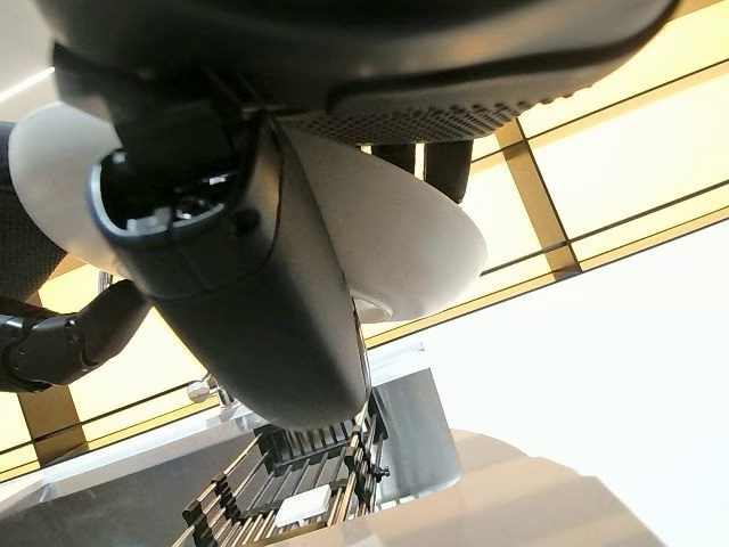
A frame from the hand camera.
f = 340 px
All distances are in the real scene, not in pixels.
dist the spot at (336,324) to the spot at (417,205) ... 5 centimetres
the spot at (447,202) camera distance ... 11 centimetres
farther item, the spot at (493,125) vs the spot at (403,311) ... the spot at (403,311)
